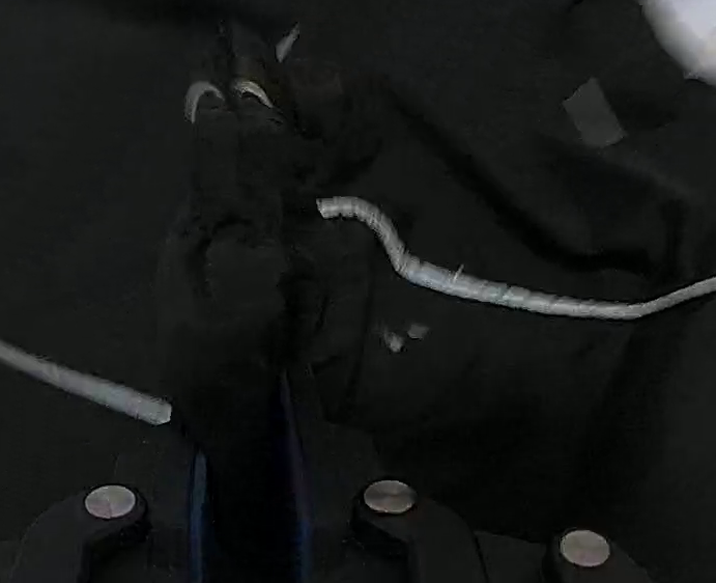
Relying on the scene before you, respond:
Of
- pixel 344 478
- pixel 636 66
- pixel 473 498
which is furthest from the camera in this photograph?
pixel 636 66

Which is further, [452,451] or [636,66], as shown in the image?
[636,66]

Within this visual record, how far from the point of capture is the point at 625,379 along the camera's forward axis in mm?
164

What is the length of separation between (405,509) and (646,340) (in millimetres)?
116

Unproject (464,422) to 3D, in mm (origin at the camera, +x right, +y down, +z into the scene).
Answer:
(27, 33, 158)

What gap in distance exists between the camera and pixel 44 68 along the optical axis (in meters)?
0.200

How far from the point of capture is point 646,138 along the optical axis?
204 millimetres

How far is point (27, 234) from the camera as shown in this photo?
17.2 cm

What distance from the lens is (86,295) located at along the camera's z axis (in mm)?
166

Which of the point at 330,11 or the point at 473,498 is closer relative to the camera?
the point at 473,498

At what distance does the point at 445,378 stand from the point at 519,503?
38 mm

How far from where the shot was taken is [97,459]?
5.78 inches

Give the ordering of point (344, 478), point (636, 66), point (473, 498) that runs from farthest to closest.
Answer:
point (636, 66) > point (473, 498) > point (344, 478)

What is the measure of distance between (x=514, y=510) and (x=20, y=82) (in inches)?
8.25

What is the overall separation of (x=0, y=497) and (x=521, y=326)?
143 mm

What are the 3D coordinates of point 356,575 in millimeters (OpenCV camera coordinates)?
(1, 35, 74)

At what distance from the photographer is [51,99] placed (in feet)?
0.636

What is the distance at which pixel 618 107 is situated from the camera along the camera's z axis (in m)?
0.215

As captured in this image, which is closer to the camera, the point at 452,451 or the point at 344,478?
the point at 344,478

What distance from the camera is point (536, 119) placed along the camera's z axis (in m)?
0.206

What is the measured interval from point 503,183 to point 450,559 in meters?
0.132

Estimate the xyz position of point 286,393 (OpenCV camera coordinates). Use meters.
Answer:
(-0.012, 0.017, 0.106)

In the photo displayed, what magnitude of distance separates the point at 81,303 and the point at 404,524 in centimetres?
12.3
